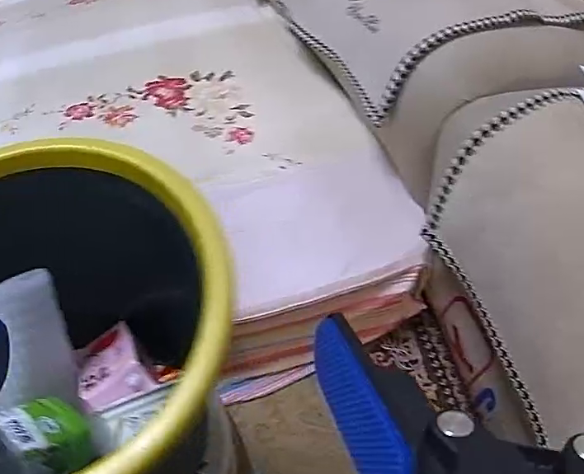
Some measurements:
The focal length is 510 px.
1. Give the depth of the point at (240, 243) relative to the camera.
833 millimetres
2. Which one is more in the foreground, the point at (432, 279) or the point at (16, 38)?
The point at (432, 279)
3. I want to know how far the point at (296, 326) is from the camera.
813 millimetres
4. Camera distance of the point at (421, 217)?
871 millimetres
